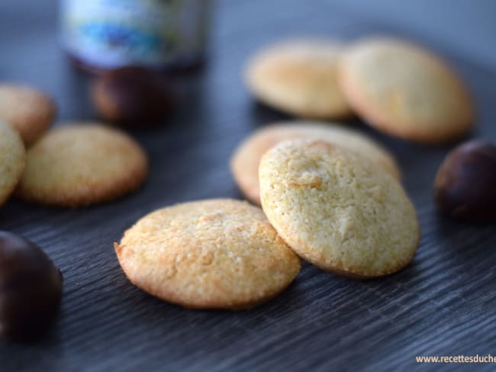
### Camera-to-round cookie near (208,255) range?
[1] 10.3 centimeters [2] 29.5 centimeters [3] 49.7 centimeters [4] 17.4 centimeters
[2] 29.5 centimeters

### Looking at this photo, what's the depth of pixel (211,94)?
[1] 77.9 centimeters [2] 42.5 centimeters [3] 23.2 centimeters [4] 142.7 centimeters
[2] 42.5 centimeters

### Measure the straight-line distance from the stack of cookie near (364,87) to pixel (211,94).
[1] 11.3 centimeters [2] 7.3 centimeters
[2] 7.3 centimeters

